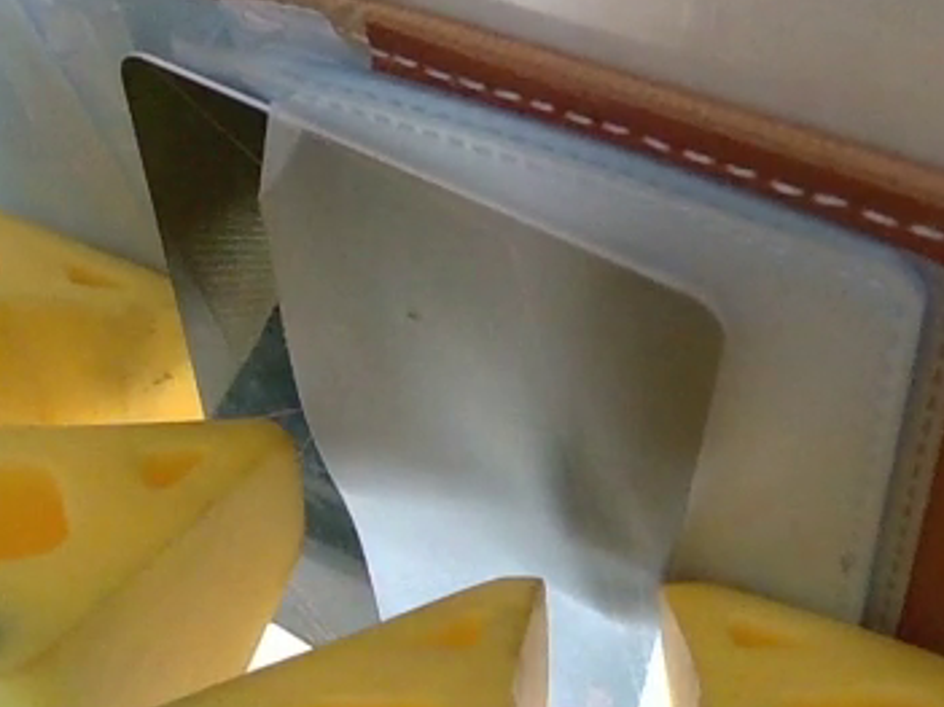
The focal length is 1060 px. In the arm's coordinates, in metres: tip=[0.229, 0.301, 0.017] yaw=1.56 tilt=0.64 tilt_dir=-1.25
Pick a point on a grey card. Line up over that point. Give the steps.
Grey card: at (501, 350)
Going straight down, the gripper lands at: (624, 610)
Error right in the image: about -0.011 m
Error up in the image: about 0.027 m
Image right, in the arm's axes = (cos(yaw), sin(yaw)) = (cos(1.56), sin(1.56)) = (0.011, 1.000)
Image up, in the arm's axes = (-sin(yaw), cos(yaw)) = (-1.000, 0.011)
Move = error right * image right + error up * image up = -0.011 * (0.011, 1.000) + 0.027 * (-1.000, 0.011) = (-0.027, -0.011) m
Target = tip + move = (0.229, 0.301) + (-0.027, -0.011) = (0.202, 0.290) m
Length of the move = sqrt((-0.027)^2 + (-0.011)^2) = 0.029 m
Lined up before the move (within 0.02 m)? 0.029 >= 0.02, so no
